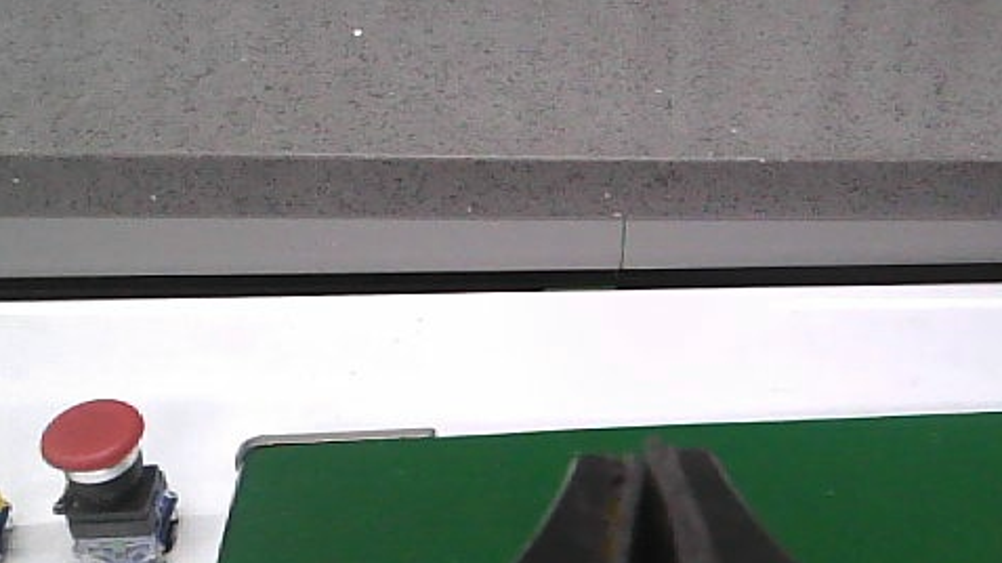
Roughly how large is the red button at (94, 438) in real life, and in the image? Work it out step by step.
Actual size ≈ 3.8 cm
Edge pixels: (43, 438), (141, 438)
Size in pixels = 141 - 43 = 98 px
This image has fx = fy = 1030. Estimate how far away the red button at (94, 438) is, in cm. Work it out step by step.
Depth = focal length * actual size / size in pixels = 1030 * 3.8 / 98 = 39.9 cm
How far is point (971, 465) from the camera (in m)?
0.44
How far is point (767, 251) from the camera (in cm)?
63.5
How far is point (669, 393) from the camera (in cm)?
56.2
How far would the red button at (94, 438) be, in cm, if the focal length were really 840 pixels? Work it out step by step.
Depth = focal length * actual size / size in pixels = 840 * 3.8 / 98 = 32.6 cm
